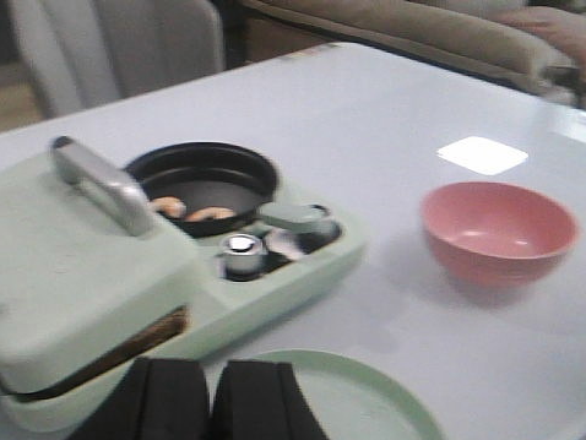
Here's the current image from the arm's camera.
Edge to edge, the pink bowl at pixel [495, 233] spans 12.9 cm.
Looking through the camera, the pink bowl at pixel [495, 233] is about 60.5 cm away.
